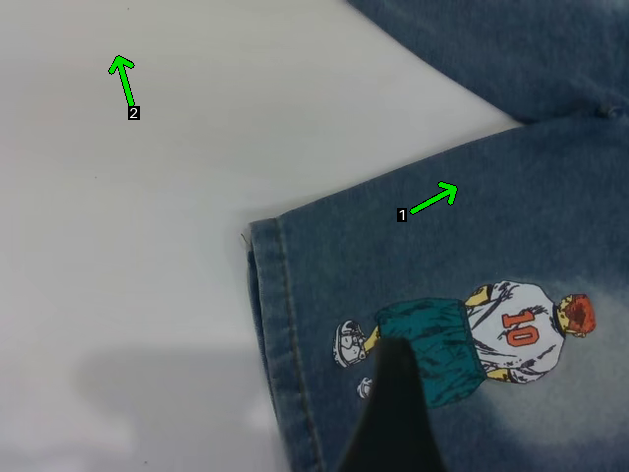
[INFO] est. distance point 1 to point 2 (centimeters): 21.4
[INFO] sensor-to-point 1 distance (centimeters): 37.8
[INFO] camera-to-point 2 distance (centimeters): 34.8
